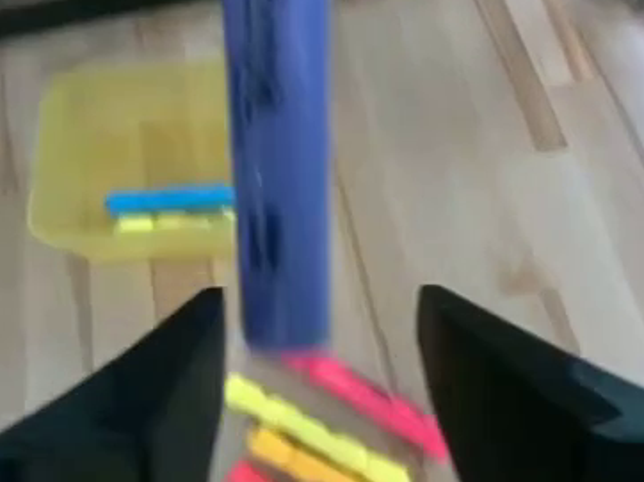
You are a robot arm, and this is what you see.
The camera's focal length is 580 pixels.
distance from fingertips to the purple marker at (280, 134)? ~3.7 cm
